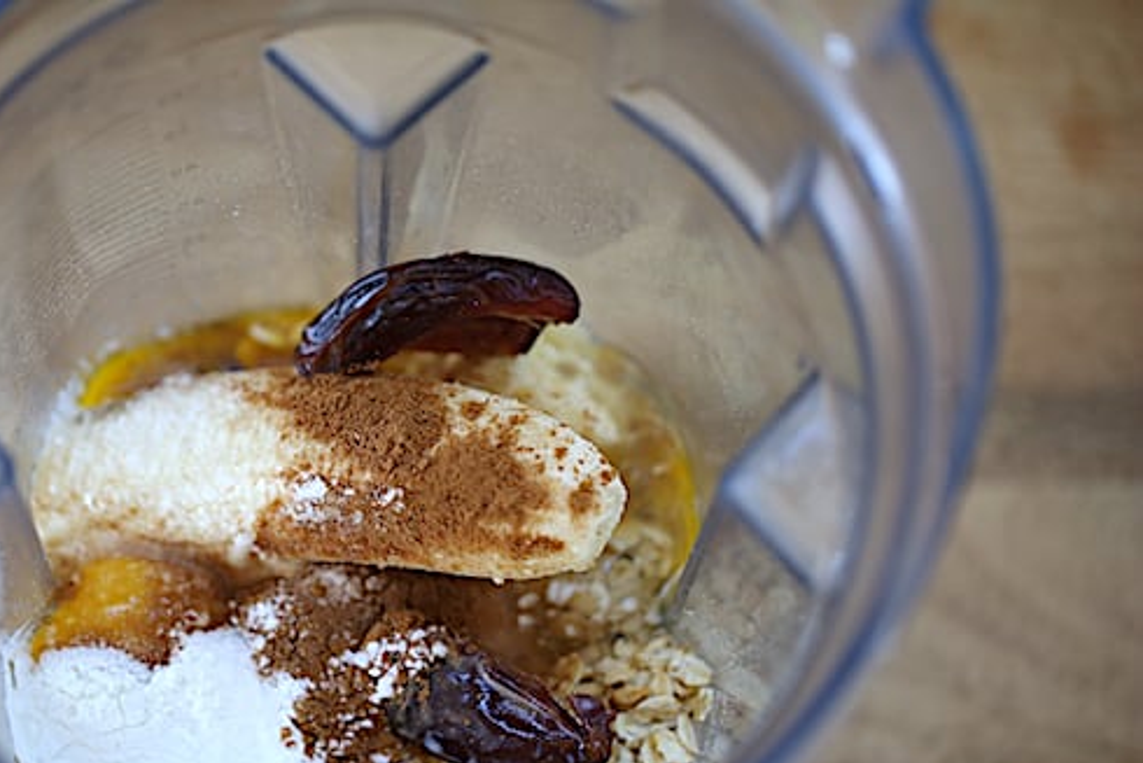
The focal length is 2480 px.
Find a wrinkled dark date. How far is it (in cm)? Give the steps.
Location: (437, 311)
Endpoints: (299, 341), (572, 288)
Size in the image = √((572 − 299)² + (341 − 288)²) = 278 px
True size ≈ 4.0 cm
Depth = focal length × true size / size in the image = 2480 × 4.0 / 278 = 35.7 cm
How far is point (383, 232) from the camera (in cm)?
37.9
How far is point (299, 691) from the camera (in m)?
0.348
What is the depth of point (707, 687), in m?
0.351
